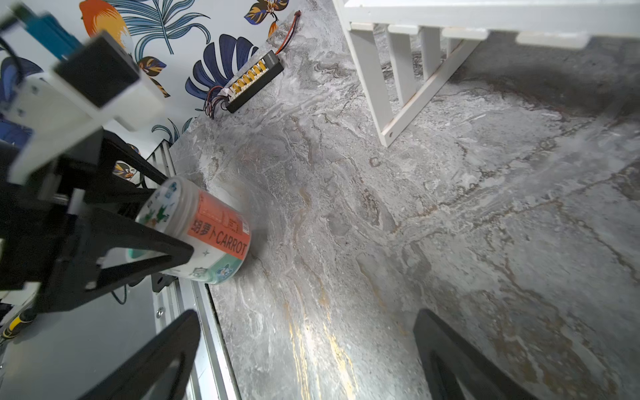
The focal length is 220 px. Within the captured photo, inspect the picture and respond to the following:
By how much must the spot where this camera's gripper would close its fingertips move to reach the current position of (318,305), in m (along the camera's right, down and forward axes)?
(0.007, 0.046, 0.115)

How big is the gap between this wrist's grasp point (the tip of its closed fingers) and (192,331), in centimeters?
4.8

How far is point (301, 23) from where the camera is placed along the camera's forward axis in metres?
0.493

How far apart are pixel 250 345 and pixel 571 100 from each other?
0.351 m

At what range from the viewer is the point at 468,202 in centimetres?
18.9

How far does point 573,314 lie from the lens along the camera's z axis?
13.6cm

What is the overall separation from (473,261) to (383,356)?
0.097 m

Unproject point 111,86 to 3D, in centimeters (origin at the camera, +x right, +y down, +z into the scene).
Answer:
(-11.1, -5.7, 12.6)

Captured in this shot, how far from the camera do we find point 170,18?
0.482 m

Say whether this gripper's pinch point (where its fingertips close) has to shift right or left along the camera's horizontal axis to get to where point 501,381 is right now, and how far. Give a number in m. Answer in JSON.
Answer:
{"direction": "right", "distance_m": 0.050}

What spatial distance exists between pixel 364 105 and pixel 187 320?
0.287 meters

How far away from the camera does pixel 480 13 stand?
0.088 metres

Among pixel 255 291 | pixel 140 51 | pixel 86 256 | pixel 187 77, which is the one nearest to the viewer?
pixel 86 256

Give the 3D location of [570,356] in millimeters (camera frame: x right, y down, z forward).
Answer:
(152, 87, 130)

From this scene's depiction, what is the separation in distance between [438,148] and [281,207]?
185 millimetres

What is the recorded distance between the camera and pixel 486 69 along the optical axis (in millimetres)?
234

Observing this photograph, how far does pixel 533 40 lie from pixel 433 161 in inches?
5.72

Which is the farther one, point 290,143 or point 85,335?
point 85,335

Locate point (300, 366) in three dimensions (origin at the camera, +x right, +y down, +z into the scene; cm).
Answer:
(-0.8, 13.9, 19.5)

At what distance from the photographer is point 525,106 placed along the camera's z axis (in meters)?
0.201

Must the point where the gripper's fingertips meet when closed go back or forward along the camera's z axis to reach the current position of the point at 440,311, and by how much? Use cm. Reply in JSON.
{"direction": "forward", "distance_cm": 7.1}

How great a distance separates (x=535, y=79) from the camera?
0.207m

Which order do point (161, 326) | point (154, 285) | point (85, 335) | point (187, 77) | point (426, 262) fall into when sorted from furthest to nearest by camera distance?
point (187, 77) > point (85, 335) > point (154, 285) > point (161, 326) > point (426, 262)

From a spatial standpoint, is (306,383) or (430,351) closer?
(430,351)

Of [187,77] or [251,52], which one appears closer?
[187,77]

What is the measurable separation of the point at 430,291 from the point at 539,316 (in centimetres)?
6.1

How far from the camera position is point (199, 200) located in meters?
0.216
